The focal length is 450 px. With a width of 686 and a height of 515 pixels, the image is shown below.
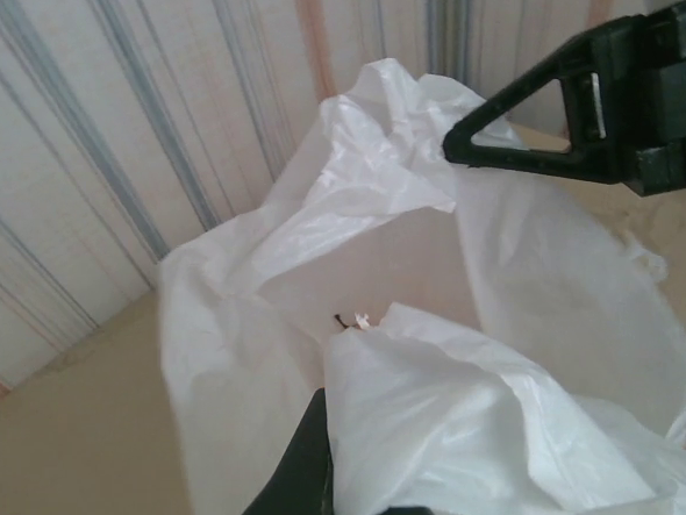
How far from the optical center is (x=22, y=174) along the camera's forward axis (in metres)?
0.475

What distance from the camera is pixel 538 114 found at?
821mm

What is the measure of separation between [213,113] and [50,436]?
446mm

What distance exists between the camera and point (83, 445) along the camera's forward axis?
507mm

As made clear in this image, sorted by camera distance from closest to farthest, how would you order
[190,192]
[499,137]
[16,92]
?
[499,137], [16,92], [190,192]

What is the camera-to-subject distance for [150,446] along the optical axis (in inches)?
19.49

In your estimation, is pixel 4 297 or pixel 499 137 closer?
pixel 499 137

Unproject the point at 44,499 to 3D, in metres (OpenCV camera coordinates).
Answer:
(-0.317, 0.257, 0.472)

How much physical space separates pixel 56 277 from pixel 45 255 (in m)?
0.035

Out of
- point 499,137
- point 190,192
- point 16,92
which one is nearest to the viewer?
point 499,137

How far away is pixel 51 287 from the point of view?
0.550 meters

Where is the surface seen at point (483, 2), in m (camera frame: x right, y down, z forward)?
(0.240, -0.437, 0.772)

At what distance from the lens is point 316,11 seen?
645mm

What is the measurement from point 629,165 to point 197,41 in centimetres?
51.7

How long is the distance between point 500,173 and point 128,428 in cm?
49.2

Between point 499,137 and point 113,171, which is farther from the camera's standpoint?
point 113,171

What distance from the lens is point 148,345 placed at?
0.589m

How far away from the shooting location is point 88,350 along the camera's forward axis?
0.598 m

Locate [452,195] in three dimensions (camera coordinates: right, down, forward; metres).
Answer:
(0.058, -0.033, 0.241)

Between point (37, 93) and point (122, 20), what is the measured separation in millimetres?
119

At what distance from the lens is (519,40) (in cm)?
76.9

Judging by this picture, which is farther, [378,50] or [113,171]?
[378,50]

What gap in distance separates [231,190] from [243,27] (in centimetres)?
22.5
